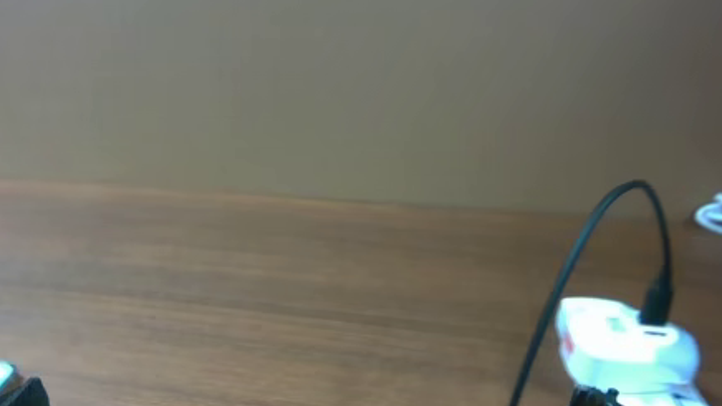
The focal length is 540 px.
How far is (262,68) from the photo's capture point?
1.940 ft

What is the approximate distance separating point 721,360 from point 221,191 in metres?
0.516

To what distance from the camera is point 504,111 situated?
1.952ft

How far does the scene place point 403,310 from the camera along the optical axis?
17.56 inches

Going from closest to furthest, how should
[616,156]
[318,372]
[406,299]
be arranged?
1. [318,372]
2. [406,299]
3. [616,156]

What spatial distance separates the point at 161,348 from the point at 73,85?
1.288 feet

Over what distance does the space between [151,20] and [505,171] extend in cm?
42.9

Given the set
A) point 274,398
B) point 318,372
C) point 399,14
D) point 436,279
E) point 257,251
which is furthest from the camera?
point 399,14

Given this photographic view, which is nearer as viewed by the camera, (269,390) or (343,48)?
(269,390)

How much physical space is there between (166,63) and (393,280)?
14.00 inches

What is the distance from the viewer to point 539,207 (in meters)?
0.638

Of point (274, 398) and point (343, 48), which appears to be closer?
point (274, 398)

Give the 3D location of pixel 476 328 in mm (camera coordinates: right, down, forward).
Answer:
(89, 99, 428)

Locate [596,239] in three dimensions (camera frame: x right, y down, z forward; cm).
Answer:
(24.4, 3.8, 58.3)

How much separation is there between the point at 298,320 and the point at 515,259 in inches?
9.11

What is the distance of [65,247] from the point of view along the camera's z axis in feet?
1.690

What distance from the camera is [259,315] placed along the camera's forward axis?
42.7 centimetres

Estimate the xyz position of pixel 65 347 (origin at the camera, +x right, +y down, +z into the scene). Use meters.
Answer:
(-0.221, 0.108, 0.378)

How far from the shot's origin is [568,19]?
55.2cm

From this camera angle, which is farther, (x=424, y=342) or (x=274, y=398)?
(x=424, y=342)

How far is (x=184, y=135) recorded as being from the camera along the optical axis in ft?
2.069

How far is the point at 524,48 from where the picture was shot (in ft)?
1.859

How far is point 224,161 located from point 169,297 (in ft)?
0.775
